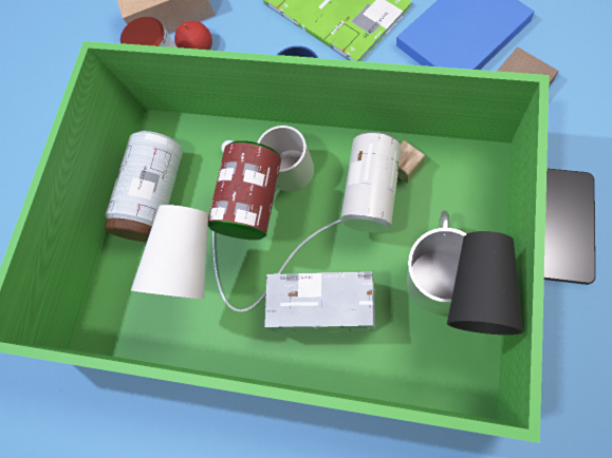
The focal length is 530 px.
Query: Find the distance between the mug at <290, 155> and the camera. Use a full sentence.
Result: From where the picture was taken, the mug at <290, 155> is about 31 inches away.
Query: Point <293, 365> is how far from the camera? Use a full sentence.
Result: The depth of point <293, 365> is 28 inches.
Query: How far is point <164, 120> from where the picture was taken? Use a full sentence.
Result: Point <164, 120> appears at a camera distance of 34 inches.
